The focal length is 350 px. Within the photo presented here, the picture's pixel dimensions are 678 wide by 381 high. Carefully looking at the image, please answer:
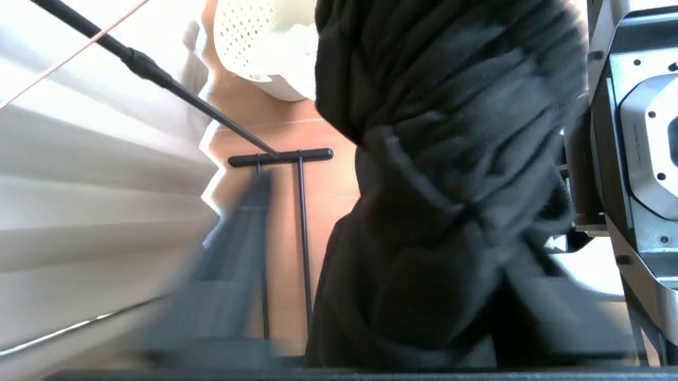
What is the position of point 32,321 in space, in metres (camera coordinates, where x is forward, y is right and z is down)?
(0.595, -0.529, 0.227)

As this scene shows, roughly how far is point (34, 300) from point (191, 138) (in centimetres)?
80.6

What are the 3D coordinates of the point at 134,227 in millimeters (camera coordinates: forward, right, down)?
(899, -531, 94)

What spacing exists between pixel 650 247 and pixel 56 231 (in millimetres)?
929

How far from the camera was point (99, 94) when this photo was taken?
0.876 m

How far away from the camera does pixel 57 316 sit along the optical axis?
0.641 m

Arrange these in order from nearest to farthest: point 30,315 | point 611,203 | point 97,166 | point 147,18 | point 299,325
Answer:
point 611,203
point 30,315
point 97,166
point 147,18
point 299,325

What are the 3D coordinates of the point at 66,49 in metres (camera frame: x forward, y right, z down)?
(0.747, -0.591, -0.310)

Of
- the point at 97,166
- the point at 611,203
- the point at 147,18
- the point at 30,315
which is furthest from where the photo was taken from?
the point at 147,18

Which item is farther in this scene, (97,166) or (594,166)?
(97,166)

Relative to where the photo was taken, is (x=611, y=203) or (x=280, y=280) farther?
(x=280, y=280)

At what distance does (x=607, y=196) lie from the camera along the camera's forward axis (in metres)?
0.368

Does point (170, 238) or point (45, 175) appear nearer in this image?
point (45, 175)

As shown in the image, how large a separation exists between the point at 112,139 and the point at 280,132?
1.979ft

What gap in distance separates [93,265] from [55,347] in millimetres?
191

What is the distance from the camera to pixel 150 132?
1024mm

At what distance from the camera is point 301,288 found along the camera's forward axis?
1282mm

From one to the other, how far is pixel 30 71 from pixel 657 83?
1017 millimetres

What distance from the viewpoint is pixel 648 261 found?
12.87 inches

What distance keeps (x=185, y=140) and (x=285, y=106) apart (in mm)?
390

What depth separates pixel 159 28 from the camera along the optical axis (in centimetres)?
109.5

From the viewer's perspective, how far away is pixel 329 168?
1.300 meters

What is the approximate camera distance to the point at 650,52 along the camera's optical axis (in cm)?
35.1
